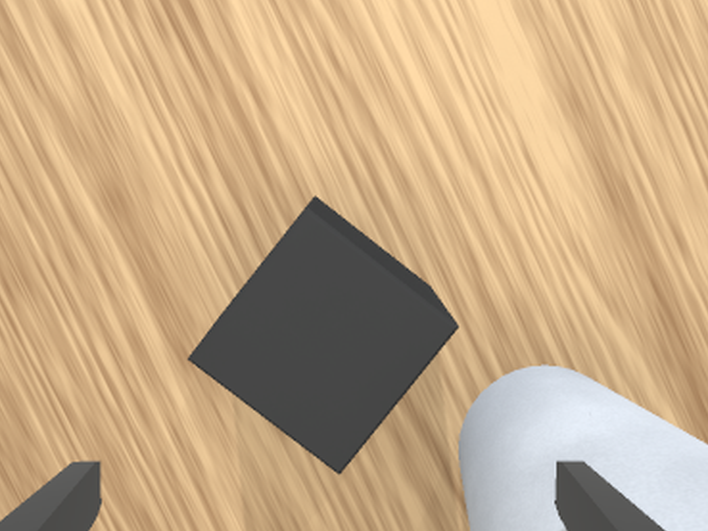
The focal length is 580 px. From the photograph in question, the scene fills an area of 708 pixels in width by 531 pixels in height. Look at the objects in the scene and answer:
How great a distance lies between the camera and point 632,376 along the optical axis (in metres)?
0.19

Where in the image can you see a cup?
(689, 505)

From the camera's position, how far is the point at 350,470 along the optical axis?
189 mm

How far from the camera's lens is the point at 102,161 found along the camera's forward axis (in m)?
0.17

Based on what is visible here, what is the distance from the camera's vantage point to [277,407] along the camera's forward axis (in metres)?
0.14

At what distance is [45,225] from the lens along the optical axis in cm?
17.2

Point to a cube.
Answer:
[327, 336]

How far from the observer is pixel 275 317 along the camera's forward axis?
13.4cm

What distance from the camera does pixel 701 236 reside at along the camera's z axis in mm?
178

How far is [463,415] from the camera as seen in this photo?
0.612 feet
